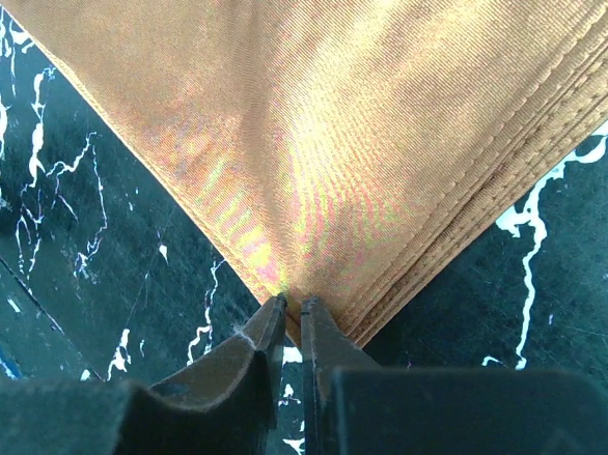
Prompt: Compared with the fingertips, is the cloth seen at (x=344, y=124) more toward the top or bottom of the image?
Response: The cloth seen at (x=344, y=124) is nearer the top of the image than the fingertips.

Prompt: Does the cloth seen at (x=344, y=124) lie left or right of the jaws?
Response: Confirmed: right.

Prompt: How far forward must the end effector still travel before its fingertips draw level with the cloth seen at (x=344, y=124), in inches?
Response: It's 1.2 inches.

